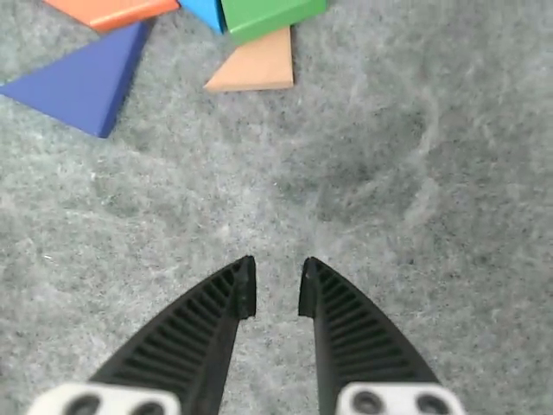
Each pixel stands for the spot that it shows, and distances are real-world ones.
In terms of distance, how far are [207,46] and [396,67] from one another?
7.6 centimetres

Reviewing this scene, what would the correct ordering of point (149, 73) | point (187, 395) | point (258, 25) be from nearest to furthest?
point (187, 395) < point (258, 25) < point (149, 73)

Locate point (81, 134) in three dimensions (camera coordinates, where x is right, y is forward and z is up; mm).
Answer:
(-86, 167, 31)

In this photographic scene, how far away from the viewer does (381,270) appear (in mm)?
162

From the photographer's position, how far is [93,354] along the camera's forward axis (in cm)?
17.5

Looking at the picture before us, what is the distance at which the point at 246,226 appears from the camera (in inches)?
6.52

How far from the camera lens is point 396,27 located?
15.4 centimetres

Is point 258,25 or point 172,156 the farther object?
point 172,156

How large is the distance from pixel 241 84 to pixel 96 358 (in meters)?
0.135

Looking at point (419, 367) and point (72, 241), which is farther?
point (72, 241)

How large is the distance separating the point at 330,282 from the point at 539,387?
11.5cm

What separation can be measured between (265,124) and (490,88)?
89 millimetres

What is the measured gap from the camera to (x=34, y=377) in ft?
0.582

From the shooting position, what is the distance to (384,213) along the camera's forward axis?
0.525ft

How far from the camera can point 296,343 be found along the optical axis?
16.8 cm

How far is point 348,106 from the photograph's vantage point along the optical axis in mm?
158

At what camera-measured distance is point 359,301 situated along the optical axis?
0.351ft

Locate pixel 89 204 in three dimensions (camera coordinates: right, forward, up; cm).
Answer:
(-8.4, 16.9, 0.1)

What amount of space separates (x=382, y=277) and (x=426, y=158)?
0.169 ft

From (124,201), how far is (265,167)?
0.062m

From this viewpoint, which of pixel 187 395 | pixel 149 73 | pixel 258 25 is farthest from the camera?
pixel 149 73

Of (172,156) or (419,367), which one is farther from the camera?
(172,156)

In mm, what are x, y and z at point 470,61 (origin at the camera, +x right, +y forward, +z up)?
(72, 153, 57)
